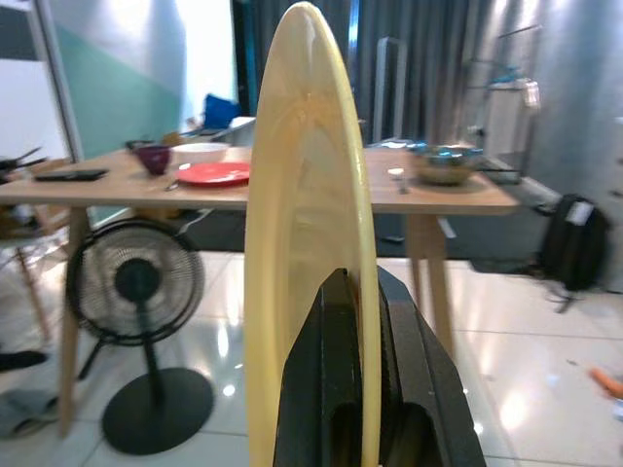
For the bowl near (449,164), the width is 134 millimetres.
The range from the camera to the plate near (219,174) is 931 millimetres.
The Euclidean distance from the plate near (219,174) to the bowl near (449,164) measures 529 millimetres.
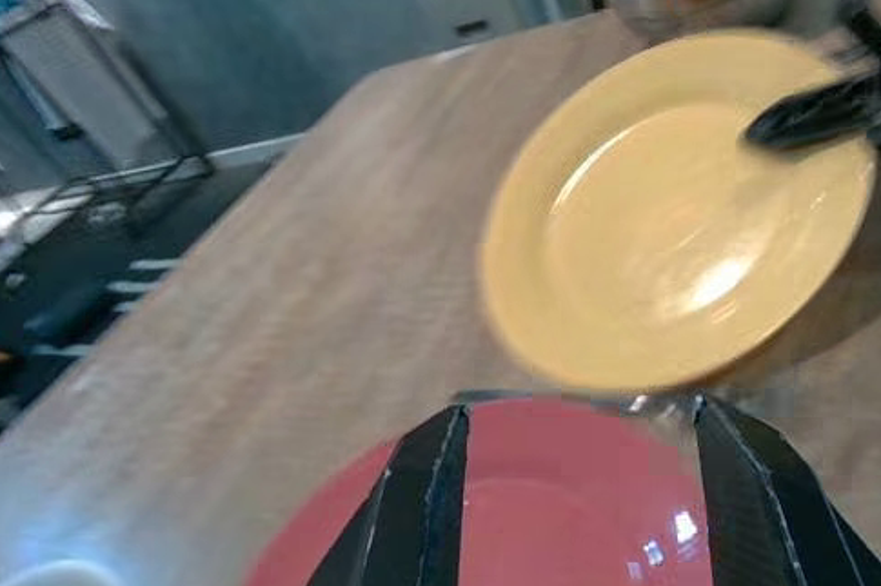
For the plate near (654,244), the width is 219 millimetres.
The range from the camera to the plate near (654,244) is 393 millimetres.
